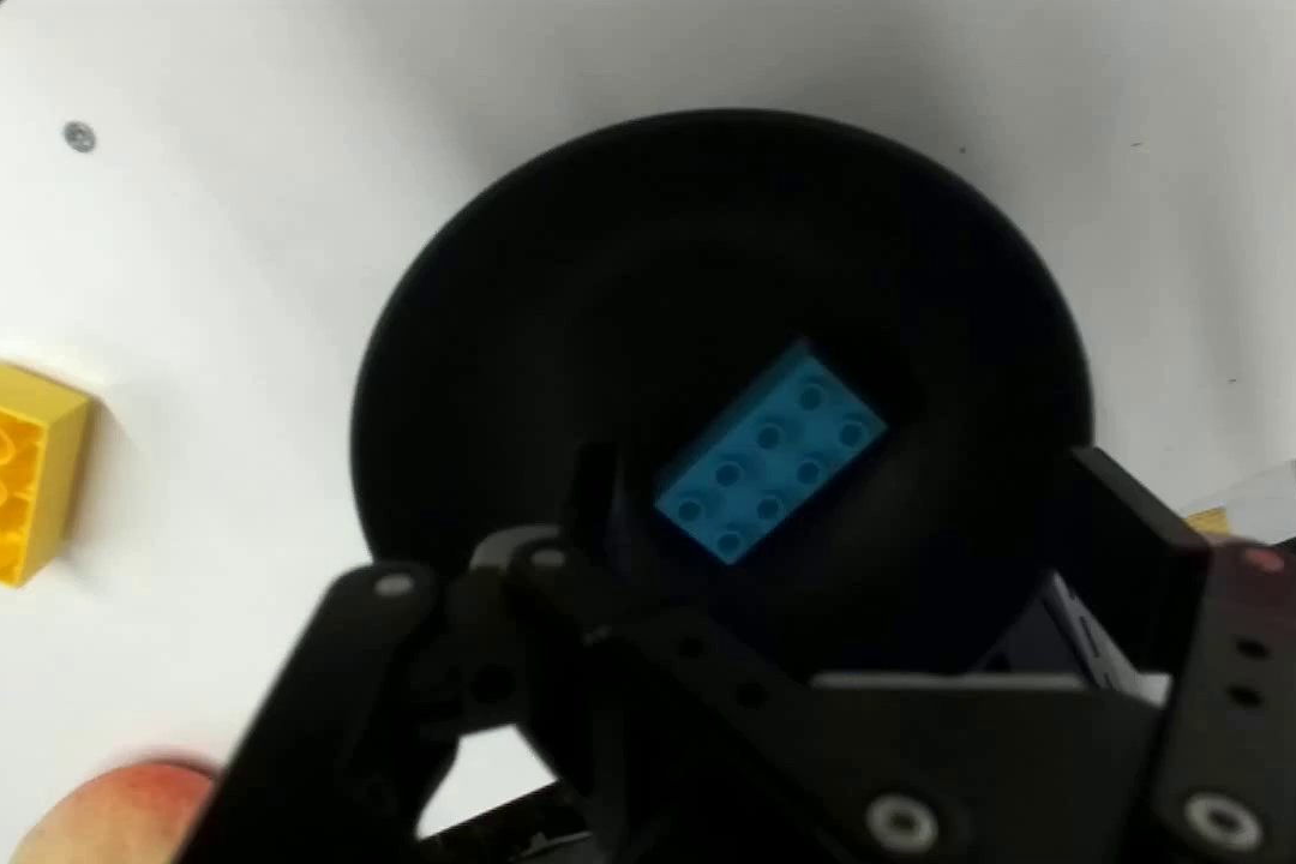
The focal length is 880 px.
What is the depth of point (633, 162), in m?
0.186
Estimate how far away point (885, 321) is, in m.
0.227
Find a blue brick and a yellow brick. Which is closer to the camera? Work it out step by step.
Blue brick: at (773, 456), depth ≈ 23.1 cm
Yellow brick: at (5, 473), depth ≈ 25.5 cm
Compare the depths: 23.1 < 25.5
Closer: blue brick
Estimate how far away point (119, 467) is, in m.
0.274
